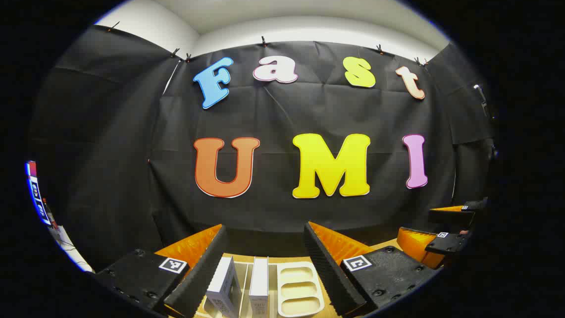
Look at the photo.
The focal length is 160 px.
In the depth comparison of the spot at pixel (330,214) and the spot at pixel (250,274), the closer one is the spot at pixel (250,274).
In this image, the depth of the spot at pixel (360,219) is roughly 0.577 meters.
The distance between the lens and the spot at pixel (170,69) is 0.605 meters.
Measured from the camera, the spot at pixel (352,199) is 0.583 meters away.
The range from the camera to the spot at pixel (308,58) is 0.651 meters.
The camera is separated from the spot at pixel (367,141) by 0.585 meters.
